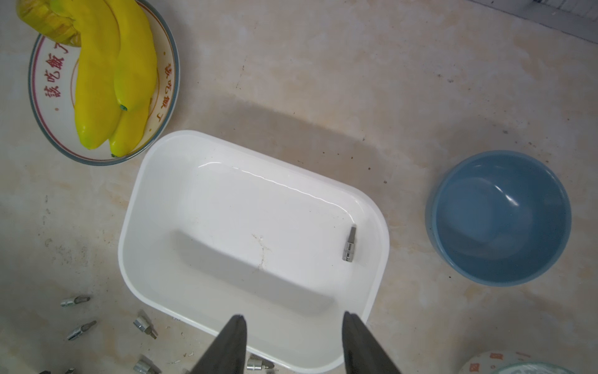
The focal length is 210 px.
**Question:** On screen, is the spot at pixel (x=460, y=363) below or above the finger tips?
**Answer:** below

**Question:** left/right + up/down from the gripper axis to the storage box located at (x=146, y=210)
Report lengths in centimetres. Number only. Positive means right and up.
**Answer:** -15.5, -2.1

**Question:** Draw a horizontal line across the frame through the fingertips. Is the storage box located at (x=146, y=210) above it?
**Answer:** yes

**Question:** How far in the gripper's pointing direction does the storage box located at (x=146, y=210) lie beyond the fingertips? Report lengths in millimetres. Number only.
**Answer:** 123

